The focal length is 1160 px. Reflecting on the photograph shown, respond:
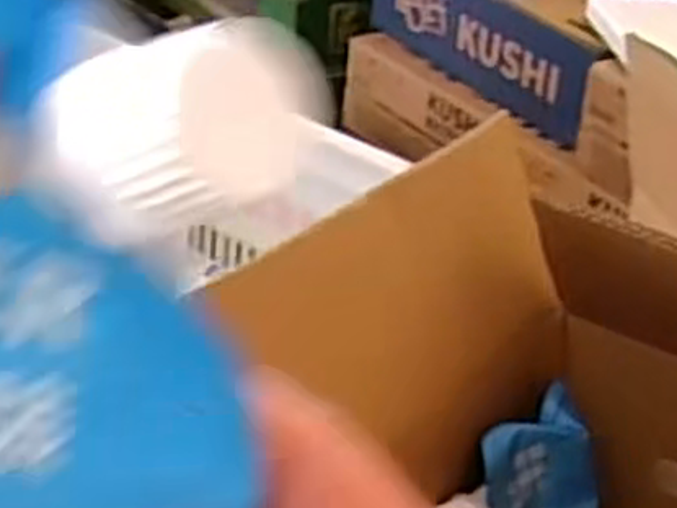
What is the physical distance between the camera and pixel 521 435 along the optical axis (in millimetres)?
612

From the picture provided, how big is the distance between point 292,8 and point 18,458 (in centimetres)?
132.6

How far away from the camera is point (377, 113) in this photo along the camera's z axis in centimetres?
139.2

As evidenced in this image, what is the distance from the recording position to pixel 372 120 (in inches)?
55.17

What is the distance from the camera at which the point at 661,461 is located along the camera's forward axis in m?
0.657

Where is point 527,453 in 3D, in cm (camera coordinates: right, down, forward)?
(10.1, 10.7, 61.8)

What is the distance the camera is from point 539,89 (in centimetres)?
119.4

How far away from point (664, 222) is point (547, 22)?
0.488 m

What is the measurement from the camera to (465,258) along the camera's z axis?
1.943ft

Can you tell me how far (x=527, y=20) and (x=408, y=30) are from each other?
0.648 ft

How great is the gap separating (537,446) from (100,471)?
45.9cm

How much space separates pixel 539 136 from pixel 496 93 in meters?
0.084

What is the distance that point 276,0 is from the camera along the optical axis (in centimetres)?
149.7

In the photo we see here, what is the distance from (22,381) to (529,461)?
473 millimetres

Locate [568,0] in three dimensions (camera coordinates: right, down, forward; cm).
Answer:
(23.6, -26.0, 116.6)

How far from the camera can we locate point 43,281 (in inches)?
7.29

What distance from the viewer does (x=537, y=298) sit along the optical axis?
62.4 centimetres

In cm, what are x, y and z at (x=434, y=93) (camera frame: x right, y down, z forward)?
(10.9, -18.2, 130.9)
